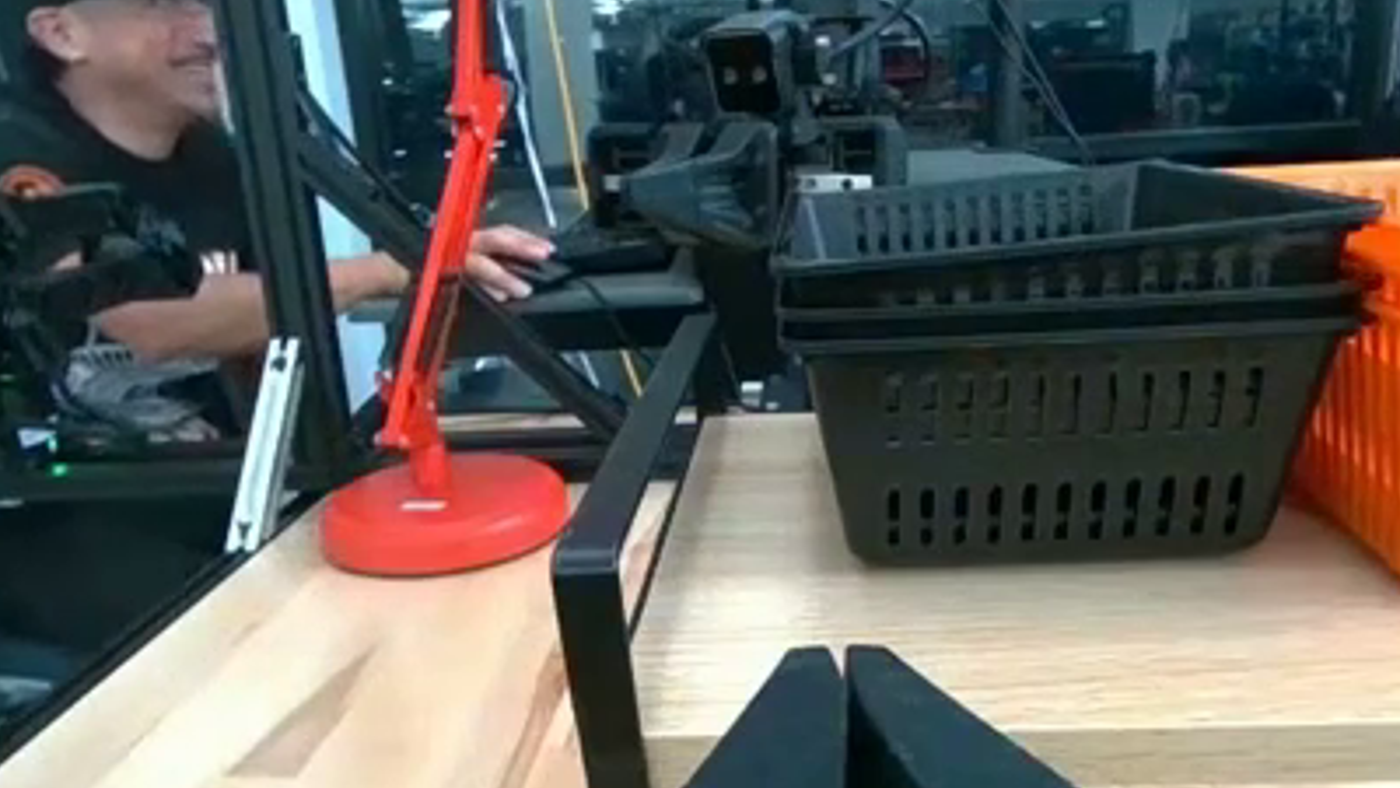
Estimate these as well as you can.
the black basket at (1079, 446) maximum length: 9.5 cm
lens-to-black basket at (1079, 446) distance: 22.9 cm
